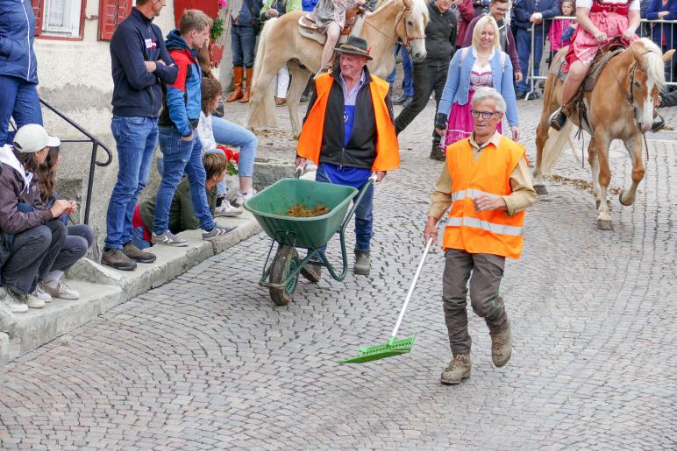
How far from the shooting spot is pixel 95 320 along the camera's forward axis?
8391mm

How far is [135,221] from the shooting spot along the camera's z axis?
1047 centimetres

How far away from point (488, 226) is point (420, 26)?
7617mm

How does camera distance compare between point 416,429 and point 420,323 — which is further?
point 420,323

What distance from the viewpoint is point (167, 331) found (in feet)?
27.1

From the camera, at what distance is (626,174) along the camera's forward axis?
14953 mm

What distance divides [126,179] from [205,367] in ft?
7.12

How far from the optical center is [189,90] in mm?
9797

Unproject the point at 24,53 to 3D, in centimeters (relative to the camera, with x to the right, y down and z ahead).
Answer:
(-254, -139, 907)

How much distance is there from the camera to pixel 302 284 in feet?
32.1

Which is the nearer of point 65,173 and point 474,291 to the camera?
point 474,291

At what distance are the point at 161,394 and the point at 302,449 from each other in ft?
3.76

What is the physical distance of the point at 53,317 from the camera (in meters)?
7.89

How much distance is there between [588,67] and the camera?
501 inches

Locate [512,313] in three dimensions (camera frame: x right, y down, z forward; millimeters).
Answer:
(1447, 736, 9320)

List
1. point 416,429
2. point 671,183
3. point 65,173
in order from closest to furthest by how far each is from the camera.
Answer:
point 416,429 → point 65,173 → point 671,183

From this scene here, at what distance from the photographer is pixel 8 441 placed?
6.25 m

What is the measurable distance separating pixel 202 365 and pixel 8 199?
5.65 feet

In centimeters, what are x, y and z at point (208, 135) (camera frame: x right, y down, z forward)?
(-126, -88, 1088)

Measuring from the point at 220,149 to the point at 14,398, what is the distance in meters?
5.53

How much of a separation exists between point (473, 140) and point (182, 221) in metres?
4.19

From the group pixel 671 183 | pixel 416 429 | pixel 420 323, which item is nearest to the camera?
pixel 416 429
